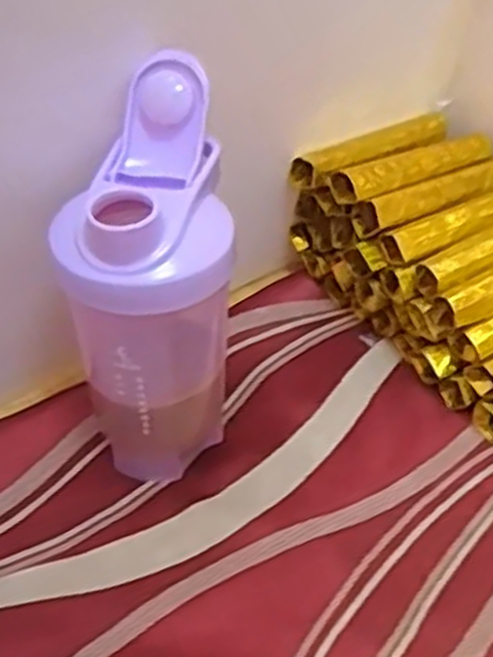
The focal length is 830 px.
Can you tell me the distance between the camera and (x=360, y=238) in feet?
1.715

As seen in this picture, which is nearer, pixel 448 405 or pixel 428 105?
pixel 448 405

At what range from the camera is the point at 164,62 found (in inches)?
15.76

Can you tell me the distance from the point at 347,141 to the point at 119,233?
0.819 feet

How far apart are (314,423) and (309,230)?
144 mm

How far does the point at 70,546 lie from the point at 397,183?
29.3 centimetres

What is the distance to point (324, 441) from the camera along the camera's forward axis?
0.483 meters

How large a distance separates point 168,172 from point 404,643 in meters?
0.250

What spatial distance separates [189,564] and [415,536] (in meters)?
0.119

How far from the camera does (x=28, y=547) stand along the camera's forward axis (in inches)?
16.93

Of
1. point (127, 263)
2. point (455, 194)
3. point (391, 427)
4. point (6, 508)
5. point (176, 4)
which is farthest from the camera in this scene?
point (455, 194)

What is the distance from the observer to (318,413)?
49.9 cm

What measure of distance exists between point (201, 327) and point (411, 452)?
142 mm

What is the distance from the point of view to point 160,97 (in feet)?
1.319

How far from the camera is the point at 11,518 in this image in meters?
0.442

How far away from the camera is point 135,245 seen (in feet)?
1.168

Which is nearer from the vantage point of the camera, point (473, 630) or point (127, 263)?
point (127, 263)

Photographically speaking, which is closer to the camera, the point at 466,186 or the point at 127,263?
the point at 127,263

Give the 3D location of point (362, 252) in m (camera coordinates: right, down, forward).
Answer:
(0.072, -0.047, 0.520)

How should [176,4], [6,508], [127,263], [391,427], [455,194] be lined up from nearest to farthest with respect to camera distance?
[127,263], [176,4], [6,508], [391,427], [455,194]

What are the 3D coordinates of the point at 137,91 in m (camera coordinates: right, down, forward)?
(-0.054, -0.117, 0.407)

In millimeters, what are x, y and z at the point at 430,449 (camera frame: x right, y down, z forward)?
(106, 70, 483)

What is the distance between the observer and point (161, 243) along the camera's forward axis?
359 mm
